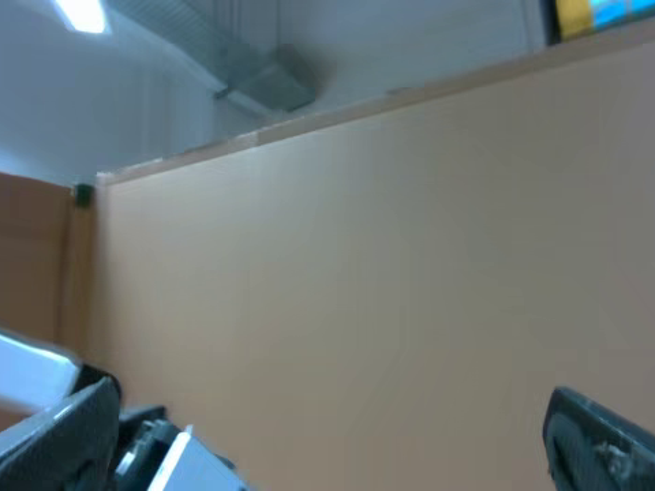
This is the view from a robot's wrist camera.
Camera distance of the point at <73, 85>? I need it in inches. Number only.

88.4

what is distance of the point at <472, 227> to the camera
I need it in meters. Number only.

0.589

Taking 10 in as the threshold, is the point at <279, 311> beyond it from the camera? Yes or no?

yes

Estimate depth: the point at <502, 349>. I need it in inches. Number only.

22.2

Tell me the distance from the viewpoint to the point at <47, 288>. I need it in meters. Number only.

1.029

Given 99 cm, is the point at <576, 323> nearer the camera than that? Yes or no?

yes

